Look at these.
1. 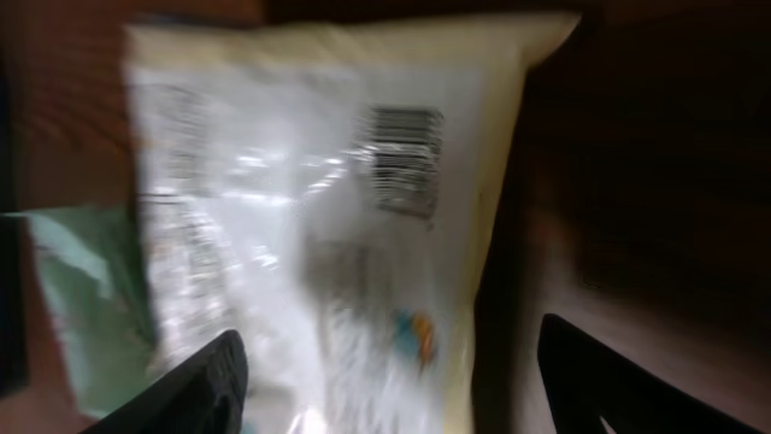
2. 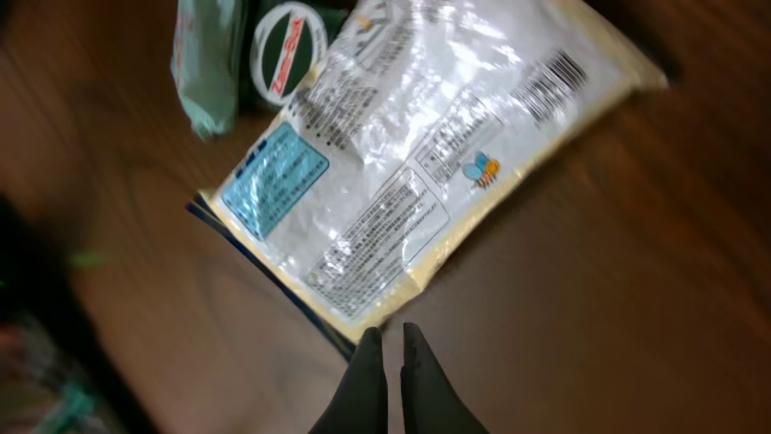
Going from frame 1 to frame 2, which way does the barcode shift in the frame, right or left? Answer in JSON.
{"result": "right"}
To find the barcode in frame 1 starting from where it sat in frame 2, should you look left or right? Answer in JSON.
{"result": "left"}
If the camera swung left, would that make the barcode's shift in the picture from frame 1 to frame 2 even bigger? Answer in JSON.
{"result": "yes"}
